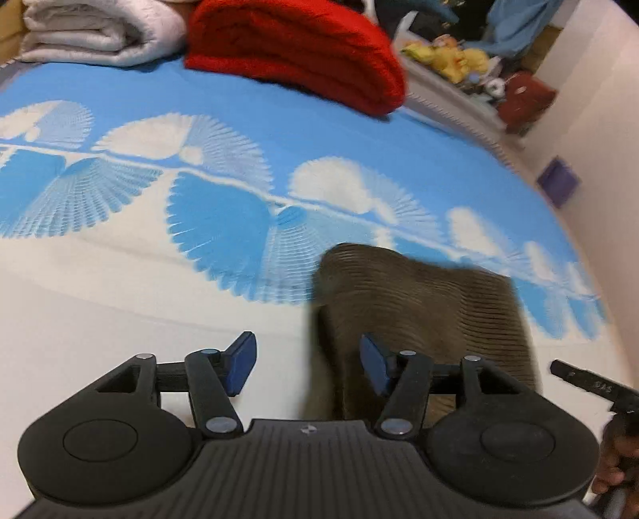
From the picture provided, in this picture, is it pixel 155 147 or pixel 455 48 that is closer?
pixel 155 147

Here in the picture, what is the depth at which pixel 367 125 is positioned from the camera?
659 millimetres

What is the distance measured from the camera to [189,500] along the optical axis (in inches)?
1.43

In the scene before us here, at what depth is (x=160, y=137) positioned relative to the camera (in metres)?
0.380

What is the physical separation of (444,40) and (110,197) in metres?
1.826

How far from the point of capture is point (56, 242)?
0.230 m

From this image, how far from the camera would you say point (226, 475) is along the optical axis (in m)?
0.044

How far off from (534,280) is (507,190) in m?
0.441

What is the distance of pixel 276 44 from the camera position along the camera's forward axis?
21.57 inches

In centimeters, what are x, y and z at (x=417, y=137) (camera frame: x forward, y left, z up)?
(75.5, -29.9, 36.7)

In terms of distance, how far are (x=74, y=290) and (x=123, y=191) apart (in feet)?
0.463

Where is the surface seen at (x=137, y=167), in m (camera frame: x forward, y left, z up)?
(0.329, 0.229, 0.130)

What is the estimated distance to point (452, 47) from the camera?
112.4 centimetres

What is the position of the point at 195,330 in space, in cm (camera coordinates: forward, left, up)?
(23.4, 9.8, -5.3)

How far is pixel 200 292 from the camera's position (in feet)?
0.857

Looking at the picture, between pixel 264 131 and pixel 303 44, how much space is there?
11.37 inches

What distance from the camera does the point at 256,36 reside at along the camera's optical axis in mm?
528

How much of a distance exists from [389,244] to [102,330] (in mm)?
362

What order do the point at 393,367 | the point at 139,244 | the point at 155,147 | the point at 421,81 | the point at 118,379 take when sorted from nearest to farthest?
1. the point at 118,379
2. the point at 393,367
3. the point at 139,244
4. the point at 155,147
5. the point at 421,81

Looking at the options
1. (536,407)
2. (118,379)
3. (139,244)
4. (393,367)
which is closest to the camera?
(536,407)

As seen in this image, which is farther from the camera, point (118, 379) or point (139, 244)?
point (139, 244)

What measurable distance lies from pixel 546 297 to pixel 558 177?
1018 mm

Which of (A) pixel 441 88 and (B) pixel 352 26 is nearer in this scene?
(B) pixel 352 26
